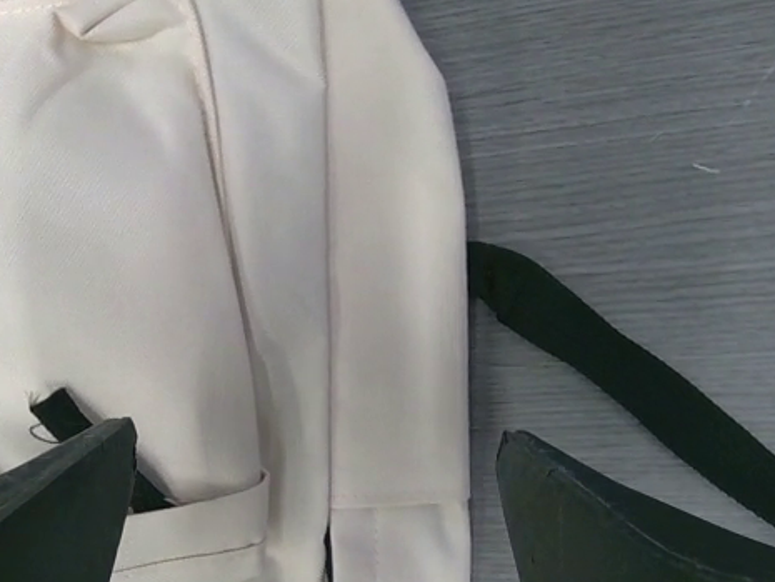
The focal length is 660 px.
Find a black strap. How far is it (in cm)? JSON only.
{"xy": [529, 301], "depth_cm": 22.6}
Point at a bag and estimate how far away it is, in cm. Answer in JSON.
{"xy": [150, 192], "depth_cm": 18.5}
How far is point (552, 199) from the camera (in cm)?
22.6
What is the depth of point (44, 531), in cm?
10.3
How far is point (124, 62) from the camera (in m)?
0.184
